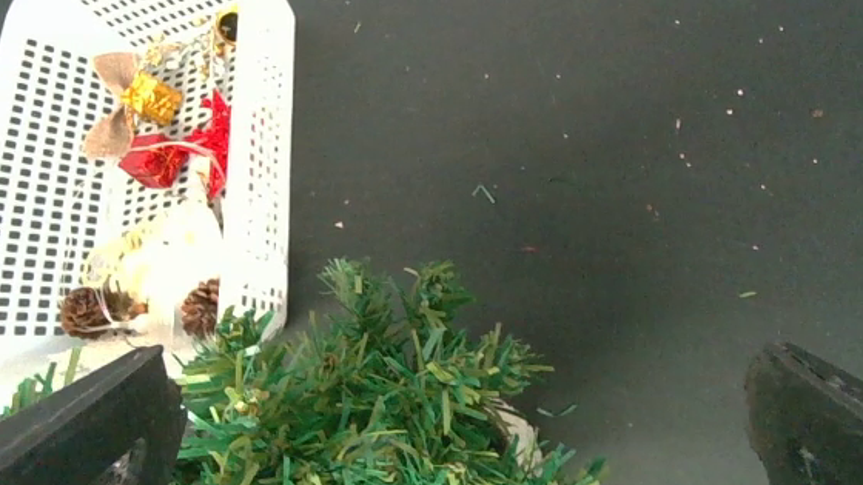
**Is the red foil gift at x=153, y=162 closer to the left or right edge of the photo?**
left

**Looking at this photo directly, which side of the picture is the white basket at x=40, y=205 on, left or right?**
left

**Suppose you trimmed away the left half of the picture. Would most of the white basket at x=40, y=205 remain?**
no

